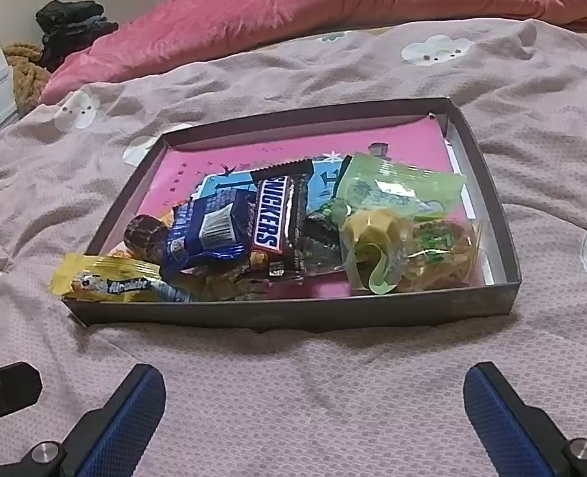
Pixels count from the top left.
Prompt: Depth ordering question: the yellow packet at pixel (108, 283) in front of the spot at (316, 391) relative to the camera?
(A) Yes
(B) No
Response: B

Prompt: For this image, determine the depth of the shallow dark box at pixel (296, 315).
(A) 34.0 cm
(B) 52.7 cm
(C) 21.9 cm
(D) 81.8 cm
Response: C

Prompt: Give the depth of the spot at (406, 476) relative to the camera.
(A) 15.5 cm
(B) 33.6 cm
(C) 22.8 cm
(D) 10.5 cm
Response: A

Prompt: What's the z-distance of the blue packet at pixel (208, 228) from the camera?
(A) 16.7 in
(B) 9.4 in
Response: B

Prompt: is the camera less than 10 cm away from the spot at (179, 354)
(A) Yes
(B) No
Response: B

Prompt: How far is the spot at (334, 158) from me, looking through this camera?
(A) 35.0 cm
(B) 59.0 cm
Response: A

